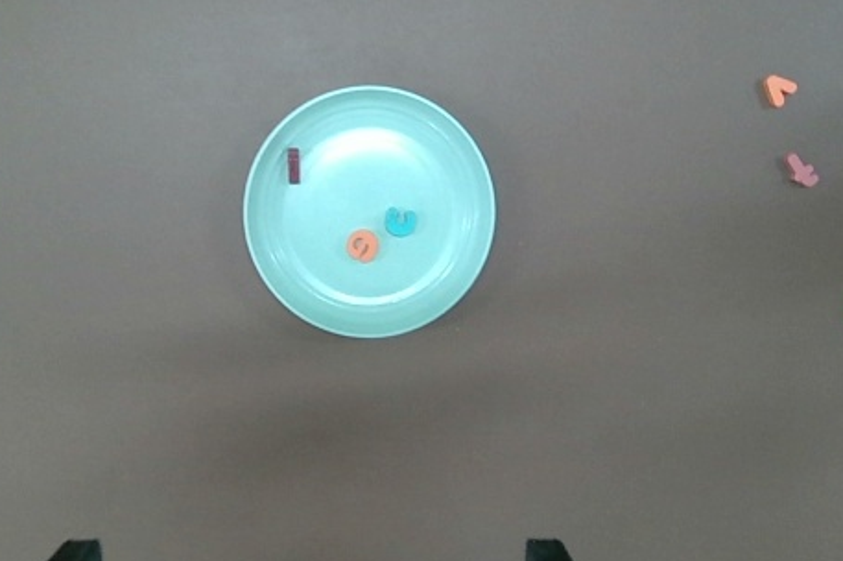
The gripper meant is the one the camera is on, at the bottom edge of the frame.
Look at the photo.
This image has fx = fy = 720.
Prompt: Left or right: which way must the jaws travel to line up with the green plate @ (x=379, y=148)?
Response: right

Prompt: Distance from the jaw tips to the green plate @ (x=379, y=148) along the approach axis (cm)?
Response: 42.0 cm

